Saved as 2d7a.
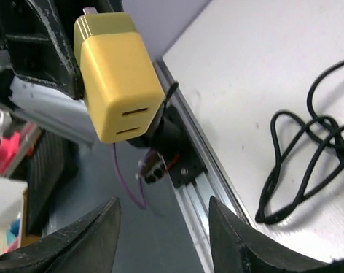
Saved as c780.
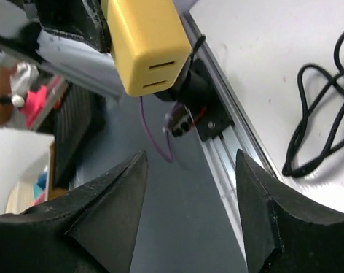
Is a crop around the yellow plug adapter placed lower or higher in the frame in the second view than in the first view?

higher

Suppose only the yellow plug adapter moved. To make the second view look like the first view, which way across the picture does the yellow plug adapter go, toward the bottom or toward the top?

toward the bottom

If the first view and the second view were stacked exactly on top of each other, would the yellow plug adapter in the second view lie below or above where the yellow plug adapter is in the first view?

above

